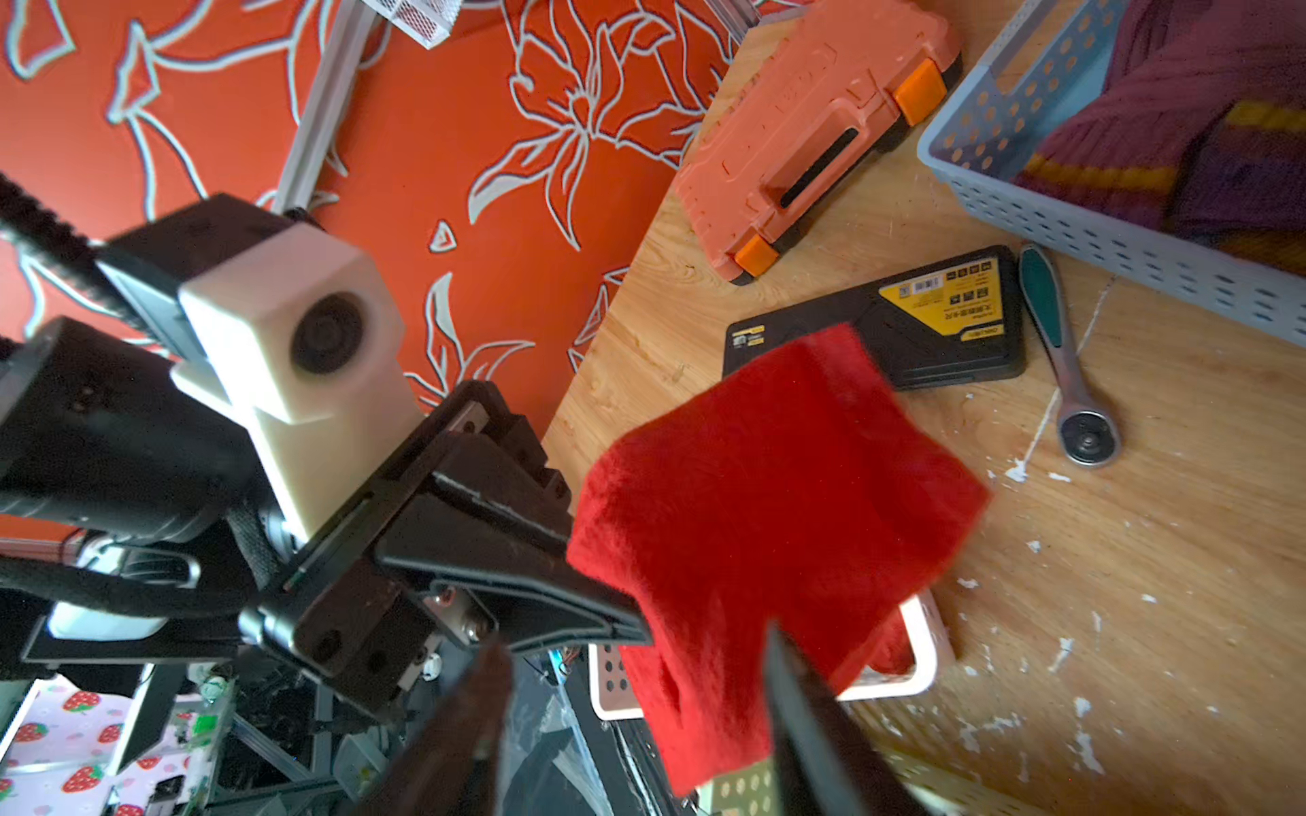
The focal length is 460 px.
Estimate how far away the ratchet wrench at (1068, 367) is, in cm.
29.6
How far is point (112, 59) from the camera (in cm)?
43.5
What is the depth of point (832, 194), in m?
0.48
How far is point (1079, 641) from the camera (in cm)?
26.2
